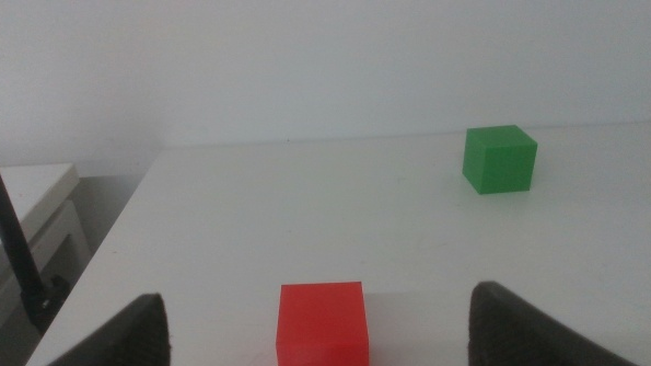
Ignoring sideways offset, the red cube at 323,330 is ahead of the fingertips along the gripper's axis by 121 mm.
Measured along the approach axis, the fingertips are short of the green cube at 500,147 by 357 mm.
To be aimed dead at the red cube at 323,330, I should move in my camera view down.
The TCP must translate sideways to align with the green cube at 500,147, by 181 mm to the right.
